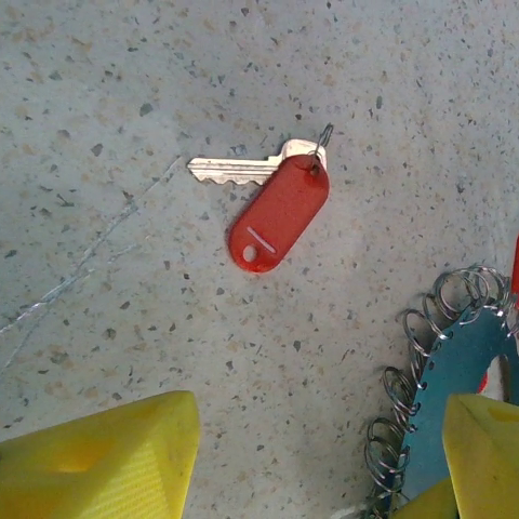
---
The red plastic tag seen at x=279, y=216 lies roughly 7.6 cm from the fingertips.
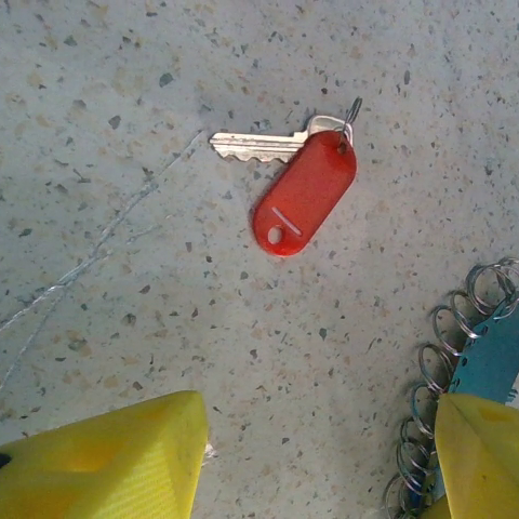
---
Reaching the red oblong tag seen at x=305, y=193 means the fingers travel 0.6 cm to the left, 2.8 cm up and 6.8 cm forward.
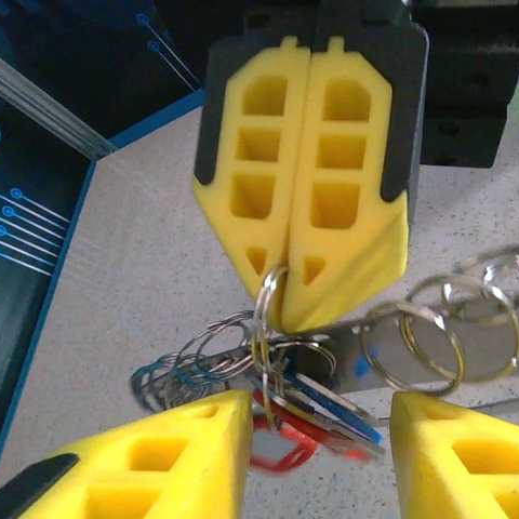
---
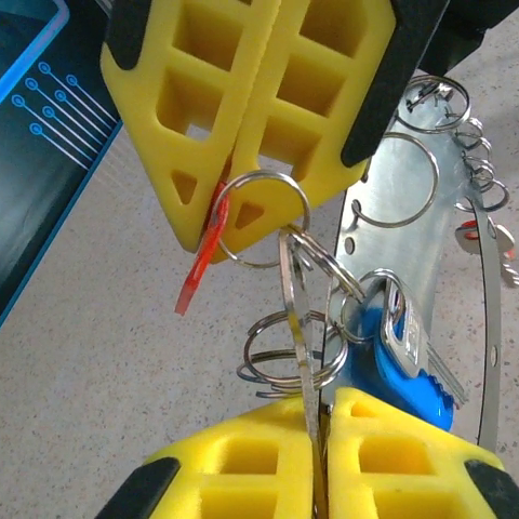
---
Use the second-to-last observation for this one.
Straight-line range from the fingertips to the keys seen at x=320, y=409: 1.2 cm.
